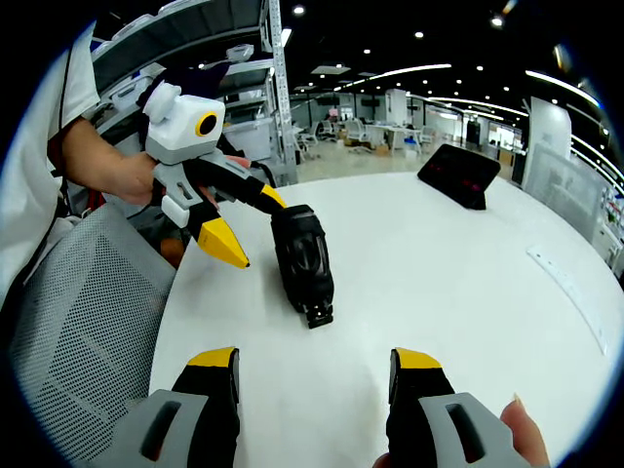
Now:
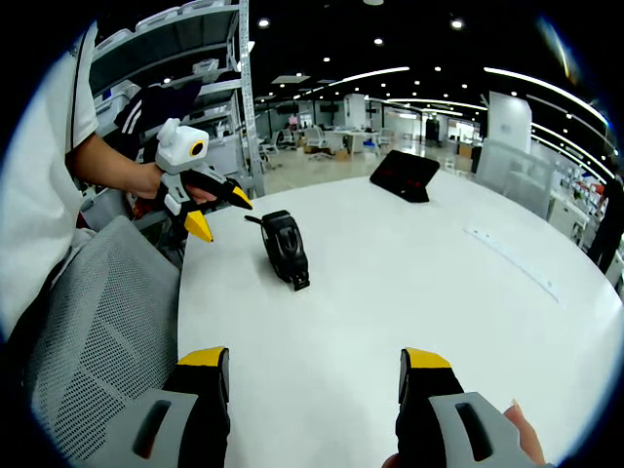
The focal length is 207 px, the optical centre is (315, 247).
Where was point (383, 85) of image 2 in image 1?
[425, 82]
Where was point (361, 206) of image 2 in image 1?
[408, 207]
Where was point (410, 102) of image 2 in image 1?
[452, 102]
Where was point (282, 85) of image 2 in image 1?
[322, 75]
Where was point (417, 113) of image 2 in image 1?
[458, 114]
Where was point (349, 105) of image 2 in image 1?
[390, 101]
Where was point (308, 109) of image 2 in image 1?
[349, 102]
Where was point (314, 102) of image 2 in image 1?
[355, 96]
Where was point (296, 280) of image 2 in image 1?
[314, 313]
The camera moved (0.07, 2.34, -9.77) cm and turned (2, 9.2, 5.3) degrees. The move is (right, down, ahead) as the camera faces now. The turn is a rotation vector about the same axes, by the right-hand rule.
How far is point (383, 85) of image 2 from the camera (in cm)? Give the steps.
In image 1: (425, 82)
Lens distortion: too large to triangulate
Depth by eye ~ 446.7 cm
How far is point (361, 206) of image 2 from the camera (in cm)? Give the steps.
In image 1: (408, 207)
Lens distortion: too large to triangulate
Depth by eye ~ 49.1 cm
